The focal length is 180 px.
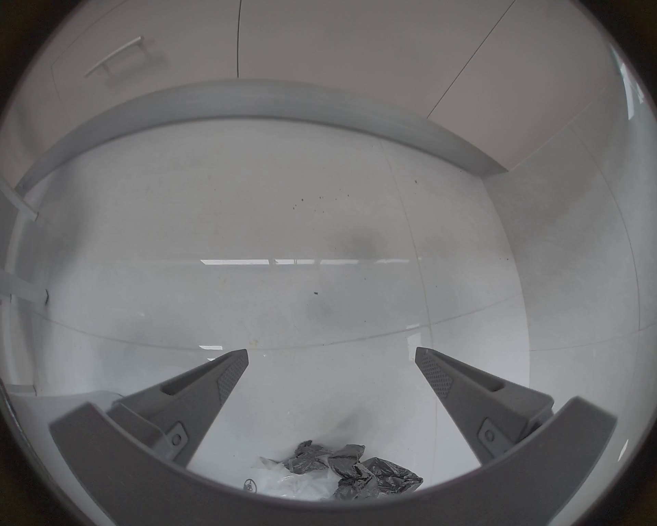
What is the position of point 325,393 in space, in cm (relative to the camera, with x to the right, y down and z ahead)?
(-0.2, 16.4, 19.4)

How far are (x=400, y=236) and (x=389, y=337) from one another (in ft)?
0.559

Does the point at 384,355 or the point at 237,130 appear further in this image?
the point at 237,130

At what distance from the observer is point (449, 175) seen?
1.432ft

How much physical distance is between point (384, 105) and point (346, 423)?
0.569 m

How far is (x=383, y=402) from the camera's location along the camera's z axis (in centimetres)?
20.5

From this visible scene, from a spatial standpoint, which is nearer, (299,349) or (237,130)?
(299,349)

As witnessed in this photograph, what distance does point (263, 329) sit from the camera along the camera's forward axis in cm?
20.0

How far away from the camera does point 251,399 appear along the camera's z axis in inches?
6.68

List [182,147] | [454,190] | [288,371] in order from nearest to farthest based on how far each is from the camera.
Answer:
[288,371]
[182,147]
[454,190]

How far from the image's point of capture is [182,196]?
220 millimetres

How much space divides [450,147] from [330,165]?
402 mm

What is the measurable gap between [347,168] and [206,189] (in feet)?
0.835

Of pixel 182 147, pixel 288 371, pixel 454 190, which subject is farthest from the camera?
pixel 454 190

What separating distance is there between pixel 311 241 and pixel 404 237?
17.0cm

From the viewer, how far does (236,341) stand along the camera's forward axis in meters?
0.187

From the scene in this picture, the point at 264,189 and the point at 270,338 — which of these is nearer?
the point at 270,338

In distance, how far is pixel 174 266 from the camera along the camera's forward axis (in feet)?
0.622

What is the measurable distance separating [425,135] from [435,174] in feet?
0.365

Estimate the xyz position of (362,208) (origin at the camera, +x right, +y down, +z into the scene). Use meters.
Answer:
(0.060, -0.094, 0.295)

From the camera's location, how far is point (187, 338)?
17.1 centimetres

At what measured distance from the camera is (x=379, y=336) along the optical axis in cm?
23.4

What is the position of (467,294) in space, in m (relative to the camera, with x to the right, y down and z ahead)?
(0.289, 0.064, 0.305)
